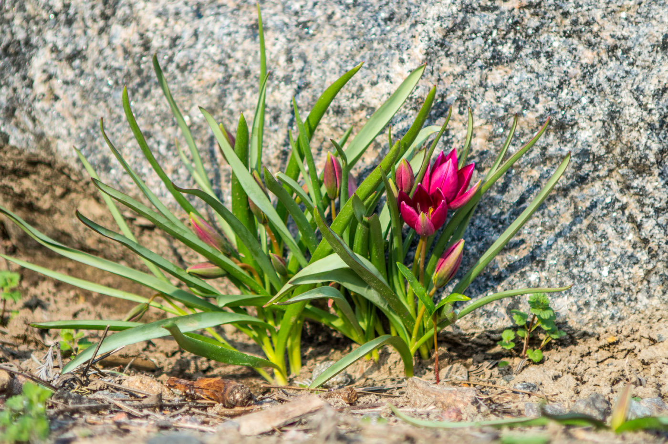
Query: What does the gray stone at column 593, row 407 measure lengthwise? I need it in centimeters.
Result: 1.7 centimeters
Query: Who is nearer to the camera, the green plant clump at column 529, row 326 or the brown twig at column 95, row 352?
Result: the brown twig
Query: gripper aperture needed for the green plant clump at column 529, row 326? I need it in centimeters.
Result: 3.7 centimeters
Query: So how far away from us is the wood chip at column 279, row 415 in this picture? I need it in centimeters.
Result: 27.6 centimeters
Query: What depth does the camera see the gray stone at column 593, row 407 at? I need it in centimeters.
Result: 29.4 centimeters
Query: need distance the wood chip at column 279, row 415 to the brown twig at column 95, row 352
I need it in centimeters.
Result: 10.4 centimeters
